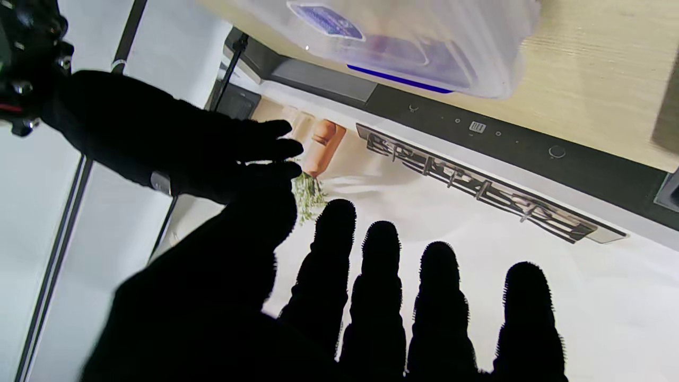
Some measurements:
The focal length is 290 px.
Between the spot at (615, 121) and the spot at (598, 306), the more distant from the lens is the spot at (598, 306).
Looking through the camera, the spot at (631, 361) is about 369 mm away.
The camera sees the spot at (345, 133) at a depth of 689 mm.
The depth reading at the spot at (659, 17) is 150 mm.
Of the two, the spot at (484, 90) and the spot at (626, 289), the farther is the spot at (626, 289).
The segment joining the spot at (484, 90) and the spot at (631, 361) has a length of 457 mm.
